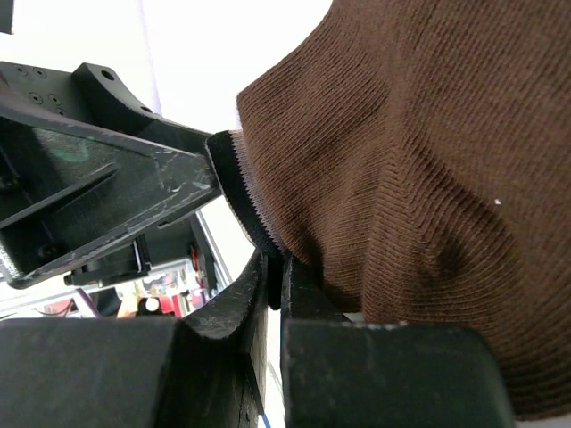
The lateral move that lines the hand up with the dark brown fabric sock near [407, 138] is three centimetres right.
